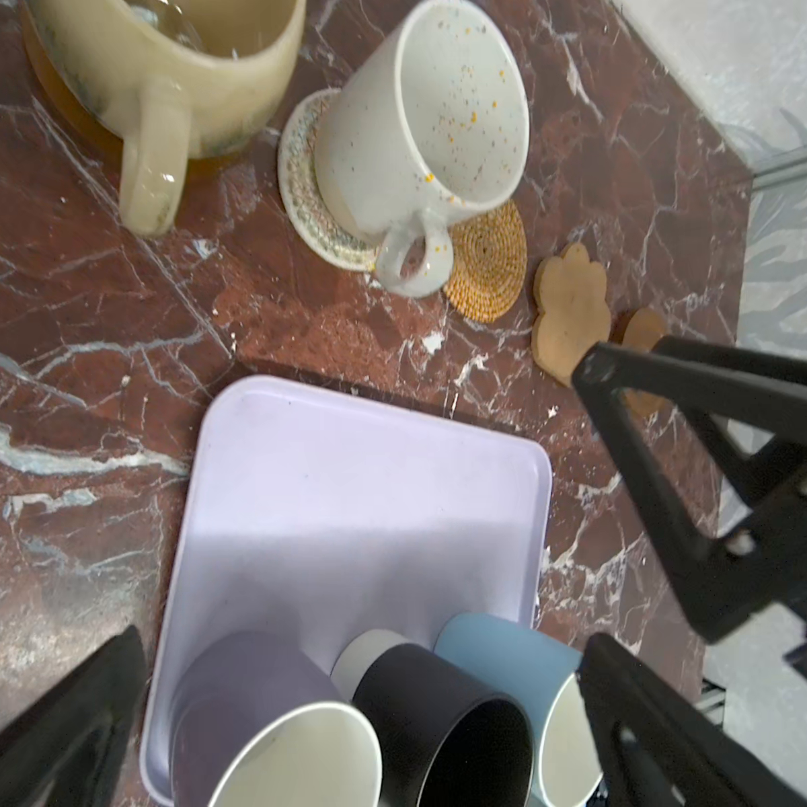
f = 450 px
> Moving forward 20 centimetres along where it's aimed, does the hand stay short of the amber round coaster at (490, 245)? Return a boolean.
true
> Are the gripper fingertips closer than 9 centimetres to the beige cup at (185, 102)? Return a boolean.
false
> Give me the side offset to the amber round coaster at (490, 245), measured from the fingertips. In centimetres, please.
11.0 centimetres right
